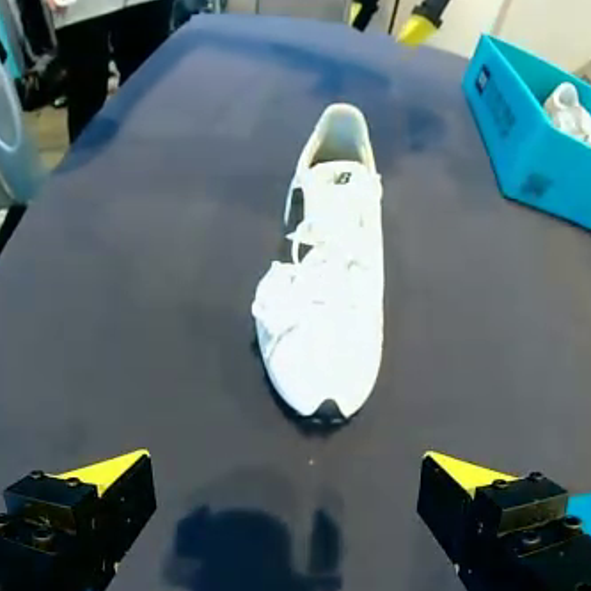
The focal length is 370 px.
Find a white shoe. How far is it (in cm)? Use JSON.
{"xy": [316, 307], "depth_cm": 27.4}
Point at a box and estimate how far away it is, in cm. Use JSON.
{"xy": [549, 171], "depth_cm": 39.0}
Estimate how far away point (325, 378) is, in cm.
26.3
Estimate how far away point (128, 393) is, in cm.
30.5
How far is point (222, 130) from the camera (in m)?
0.469
